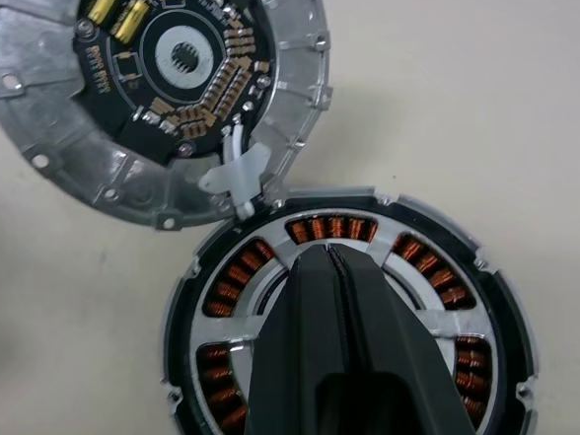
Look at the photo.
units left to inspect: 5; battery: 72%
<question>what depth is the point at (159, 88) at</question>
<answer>About 102 millimeters</answer>
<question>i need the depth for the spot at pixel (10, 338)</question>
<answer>About 137 millimeters</answer>
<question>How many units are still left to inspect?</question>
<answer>There are 5 units left to inspect.</answer>
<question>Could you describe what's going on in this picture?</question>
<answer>An opened round metal device, which looks like a motor, lies on a pale surface, with a ring of wire coils showing in its lower part. A metal cover holding a dark circuit board sits at the upper left, joined to it by white wires. A black gripper reaches in from the bottom of the view.</answer>
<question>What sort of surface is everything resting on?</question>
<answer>A plain, pale, smooth surface</answer>
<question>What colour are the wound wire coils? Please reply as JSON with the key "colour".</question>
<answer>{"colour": "copper orange"}</answer>
